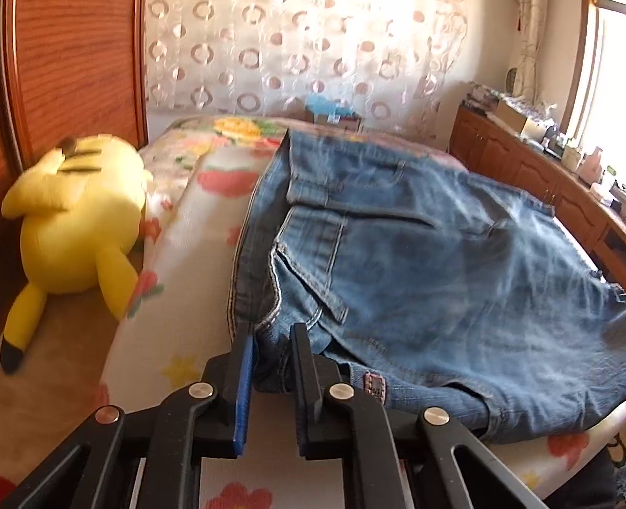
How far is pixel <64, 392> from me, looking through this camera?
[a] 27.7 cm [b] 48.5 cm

[a] 27.7 cm

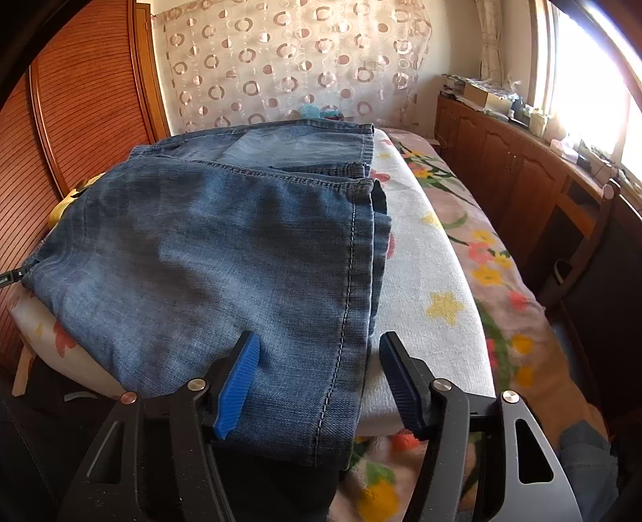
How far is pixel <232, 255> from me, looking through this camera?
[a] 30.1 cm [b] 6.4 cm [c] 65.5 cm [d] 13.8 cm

[d] 13.8 cm

